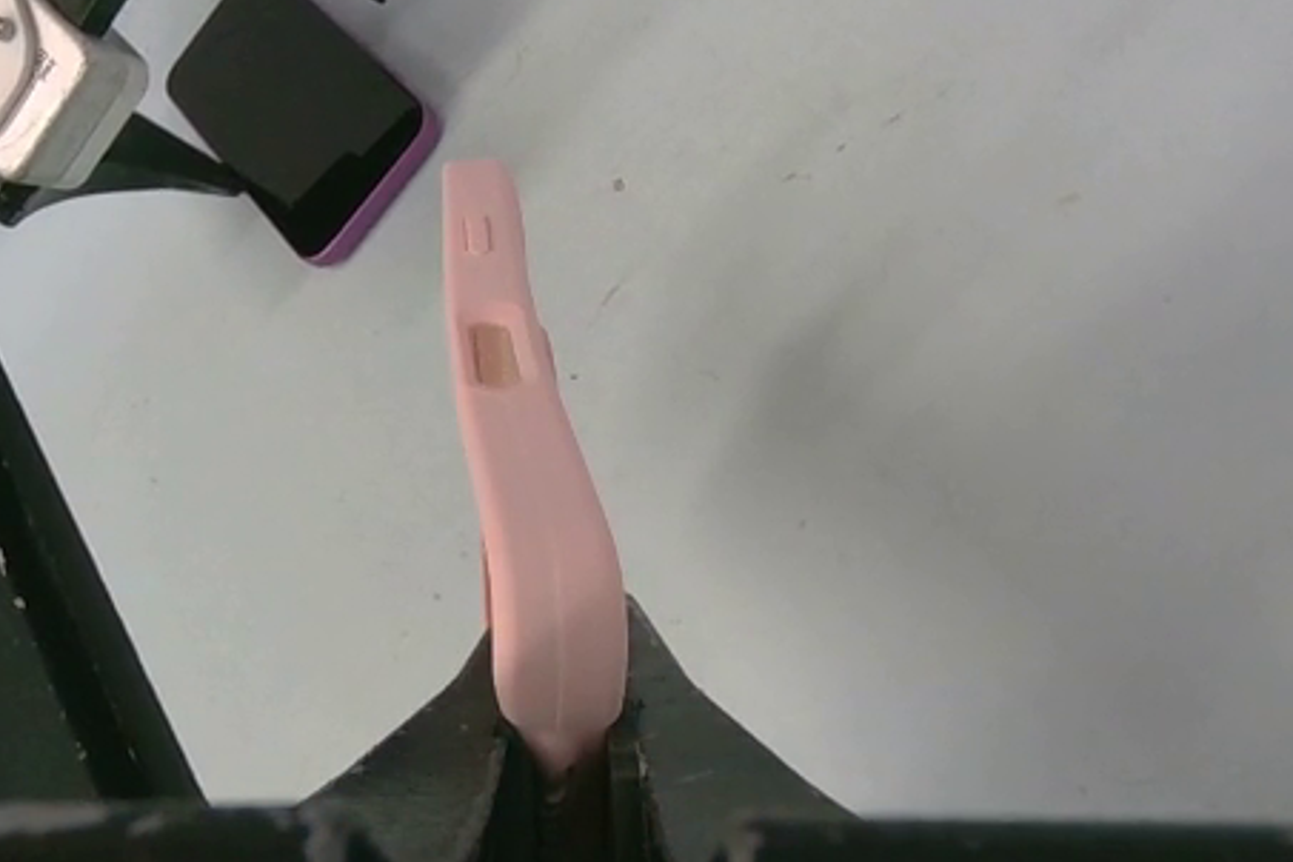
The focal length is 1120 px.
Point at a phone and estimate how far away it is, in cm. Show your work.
Pixel: (295, 107)
Edge pixels: (241, 173), (359, 45)
Apparent size = sqrt((359 - 241)^2 + (173 - 45)^2) = 174 px
Actual size ≈ 6.8 cm
Distance = focal length * actual size / apparent size = 1120 * 6.8 / 174 = 43.8 cm
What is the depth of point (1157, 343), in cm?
26.4
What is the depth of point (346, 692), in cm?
36.5
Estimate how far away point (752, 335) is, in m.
0.32
